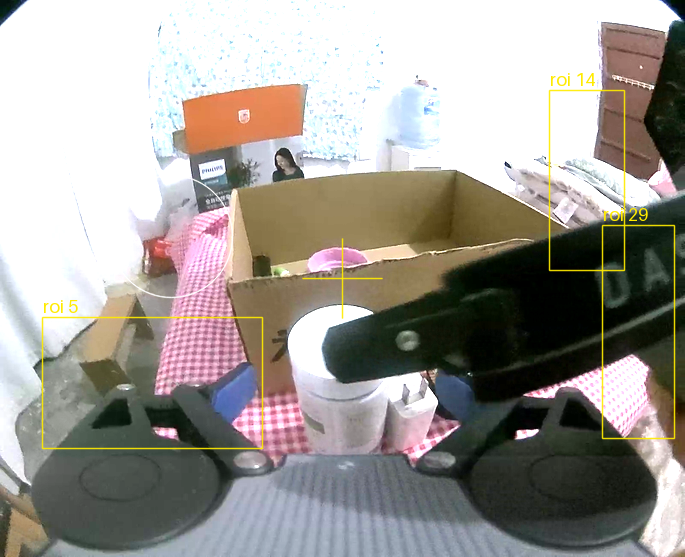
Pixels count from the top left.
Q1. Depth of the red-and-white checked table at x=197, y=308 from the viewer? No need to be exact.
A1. 34 cm.

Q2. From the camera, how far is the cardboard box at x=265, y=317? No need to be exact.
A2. 21 cm.

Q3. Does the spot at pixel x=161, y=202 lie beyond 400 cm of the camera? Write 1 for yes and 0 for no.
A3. 0

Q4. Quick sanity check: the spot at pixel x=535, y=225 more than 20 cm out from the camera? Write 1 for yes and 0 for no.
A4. 1

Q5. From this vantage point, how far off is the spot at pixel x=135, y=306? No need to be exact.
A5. 87 cm.

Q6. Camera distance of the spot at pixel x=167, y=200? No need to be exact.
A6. 166 cm.

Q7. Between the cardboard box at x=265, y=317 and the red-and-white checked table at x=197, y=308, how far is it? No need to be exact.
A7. 18 cm.

